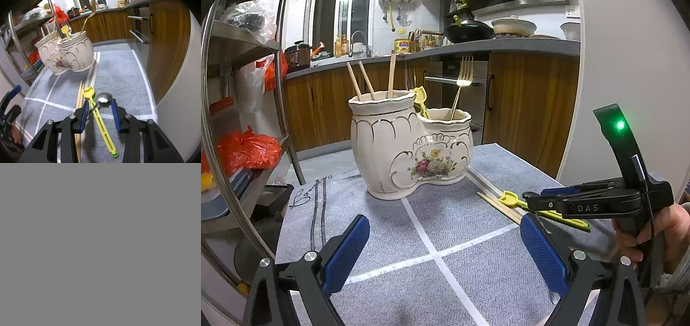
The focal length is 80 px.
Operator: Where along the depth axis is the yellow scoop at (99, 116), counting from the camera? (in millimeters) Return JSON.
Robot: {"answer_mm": 112}
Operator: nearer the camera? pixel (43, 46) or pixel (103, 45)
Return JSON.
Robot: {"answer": "pixel (43, 46)"}
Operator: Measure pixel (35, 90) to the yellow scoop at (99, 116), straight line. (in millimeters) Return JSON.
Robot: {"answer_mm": 262}
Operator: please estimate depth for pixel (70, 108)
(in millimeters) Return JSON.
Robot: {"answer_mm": 142}
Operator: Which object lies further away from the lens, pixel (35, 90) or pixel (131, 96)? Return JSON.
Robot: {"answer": "pixel (35, 90)"}
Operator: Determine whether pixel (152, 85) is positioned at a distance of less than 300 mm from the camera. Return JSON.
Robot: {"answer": false}
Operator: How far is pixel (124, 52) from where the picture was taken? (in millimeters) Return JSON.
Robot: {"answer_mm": 228}
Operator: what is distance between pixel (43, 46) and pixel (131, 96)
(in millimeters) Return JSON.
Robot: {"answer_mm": 243}
